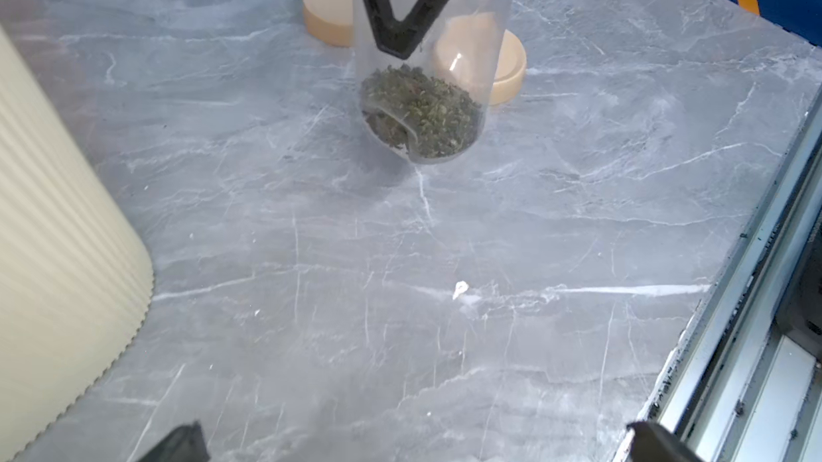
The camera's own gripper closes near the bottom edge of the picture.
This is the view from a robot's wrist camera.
TCP to the tea leaves at (421,118) along tool axis: 17 centimeters.
Image-frame vertical shift to point the gripper at the tea leaves at (421,118): Up.
